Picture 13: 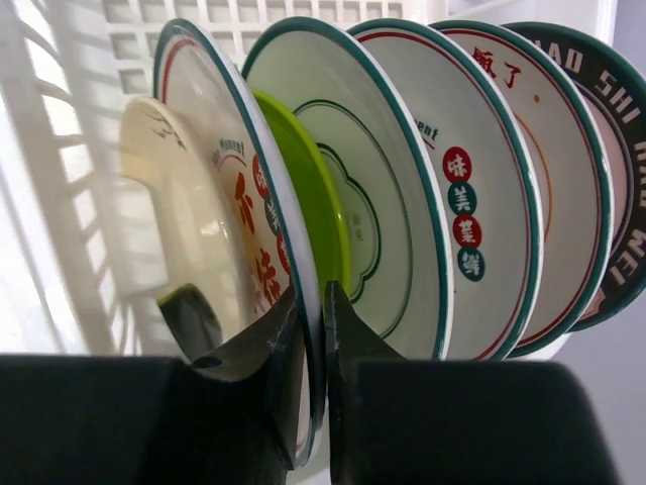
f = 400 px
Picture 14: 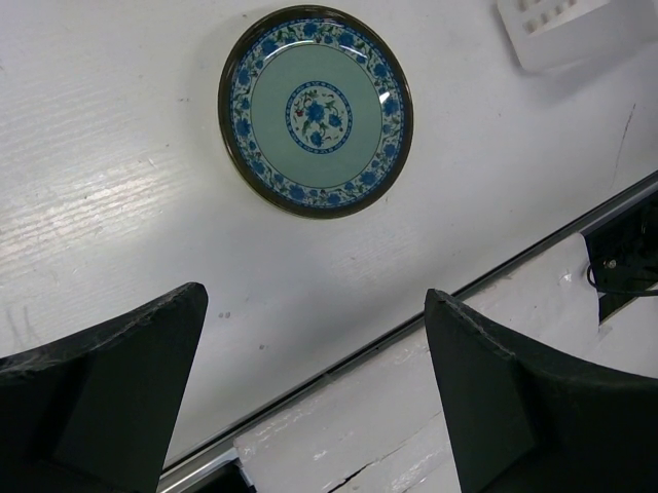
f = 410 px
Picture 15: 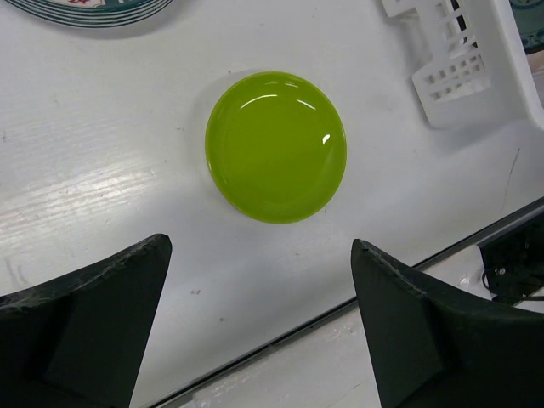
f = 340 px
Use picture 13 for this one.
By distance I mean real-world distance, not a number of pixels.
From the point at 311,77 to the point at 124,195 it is twelve centimetres.
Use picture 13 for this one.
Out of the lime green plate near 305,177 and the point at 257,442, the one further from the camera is the lime green plate near 305,177.
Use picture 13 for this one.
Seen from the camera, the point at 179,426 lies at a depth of four centimetres.
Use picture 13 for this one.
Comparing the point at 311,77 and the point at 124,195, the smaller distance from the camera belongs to the point at 311,77.
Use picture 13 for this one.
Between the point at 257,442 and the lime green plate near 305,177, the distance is thirteen centimetres.
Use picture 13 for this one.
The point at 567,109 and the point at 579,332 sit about thirty-seven centimetres from each other.
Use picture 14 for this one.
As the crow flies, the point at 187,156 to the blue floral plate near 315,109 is ten centimetres.
